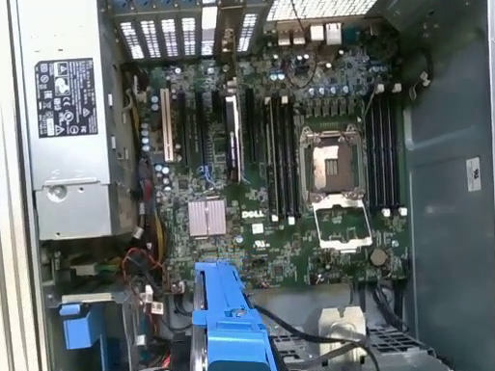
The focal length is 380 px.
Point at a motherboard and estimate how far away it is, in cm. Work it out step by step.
Position in the image: (273, 148)
Endpoints: (265, 47), (280, 286)
Apparent span = sqrt((280 - 265)^2 + (286 - 47)^2) = 239 px
True span: about 29.4 cm
Depth = focal length * true span / apparent span = 380 * 29.4 / 239 = 46.7 cm
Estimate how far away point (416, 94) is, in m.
0.446
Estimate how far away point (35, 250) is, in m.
0.328
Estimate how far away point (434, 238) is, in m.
0.429
